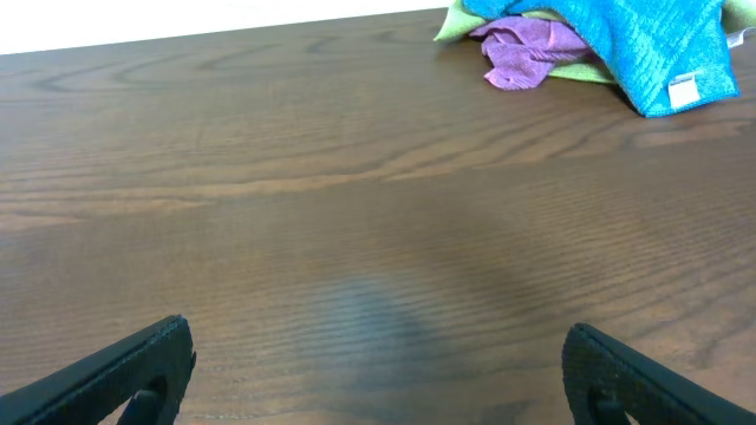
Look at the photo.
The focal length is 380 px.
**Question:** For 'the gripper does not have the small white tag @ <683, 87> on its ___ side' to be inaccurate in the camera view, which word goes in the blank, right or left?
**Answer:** Right.

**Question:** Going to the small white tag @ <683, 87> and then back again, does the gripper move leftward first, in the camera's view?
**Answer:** No.

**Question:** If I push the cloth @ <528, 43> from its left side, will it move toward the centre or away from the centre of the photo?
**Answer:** Away from the centre.

